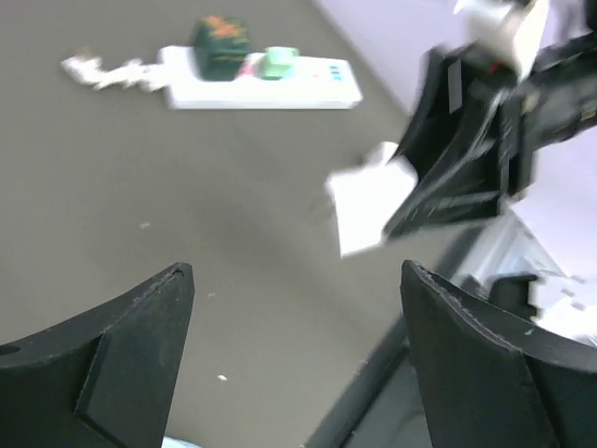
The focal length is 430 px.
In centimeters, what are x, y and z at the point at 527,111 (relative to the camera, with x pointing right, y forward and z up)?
(13.2, 24.3, 6.5)

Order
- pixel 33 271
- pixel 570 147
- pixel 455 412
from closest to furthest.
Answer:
pixel 455 412, pixel 33 271, pixel 570 147

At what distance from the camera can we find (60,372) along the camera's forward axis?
69 mm

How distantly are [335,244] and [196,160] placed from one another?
0.218 m

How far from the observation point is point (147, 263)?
45.8cm

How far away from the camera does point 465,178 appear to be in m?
0.281

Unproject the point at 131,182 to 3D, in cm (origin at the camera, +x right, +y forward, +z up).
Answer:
(-19.1, 48.0, 4.8)

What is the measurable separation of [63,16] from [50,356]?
1.902ft

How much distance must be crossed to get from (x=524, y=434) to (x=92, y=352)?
0.076 meters

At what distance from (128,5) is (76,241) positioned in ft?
1.126

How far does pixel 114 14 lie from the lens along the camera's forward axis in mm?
551

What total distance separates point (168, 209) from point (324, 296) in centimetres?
22.4

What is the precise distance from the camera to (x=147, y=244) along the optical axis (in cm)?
46.5

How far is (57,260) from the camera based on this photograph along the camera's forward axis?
415mm

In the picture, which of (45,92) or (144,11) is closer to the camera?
(45,92)

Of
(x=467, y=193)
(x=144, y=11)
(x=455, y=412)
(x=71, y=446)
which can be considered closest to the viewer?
(x=71, y=446)

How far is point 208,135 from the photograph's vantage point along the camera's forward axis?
0.553 meters

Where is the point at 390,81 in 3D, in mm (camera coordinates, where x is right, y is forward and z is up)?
(173, 790, 267)

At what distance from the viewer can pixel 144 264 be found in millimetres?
456

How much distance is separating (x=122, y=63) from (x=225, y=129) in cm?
15.2

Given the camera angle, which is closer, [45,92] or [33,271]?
[33,271]

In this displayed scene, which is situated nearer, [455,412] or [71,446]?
[71,446]

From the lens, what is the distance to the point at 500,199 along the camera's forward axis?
0.286 m
